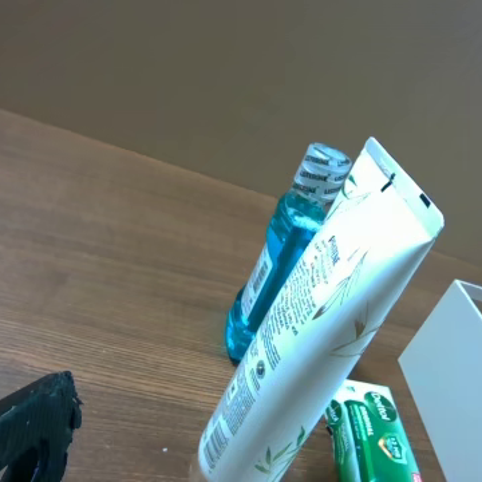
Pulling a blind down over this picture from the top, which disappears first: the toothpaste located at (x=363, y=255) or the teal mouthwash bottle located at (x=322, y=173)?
the teal mouthwash bottle

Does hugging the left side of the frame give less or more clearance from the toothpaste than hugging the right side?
more

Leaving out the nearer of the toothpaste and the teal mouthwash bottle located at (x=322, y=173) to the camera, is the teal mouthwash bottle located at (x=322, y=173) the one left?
yes

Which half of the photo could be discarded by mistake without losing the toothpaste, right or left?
left

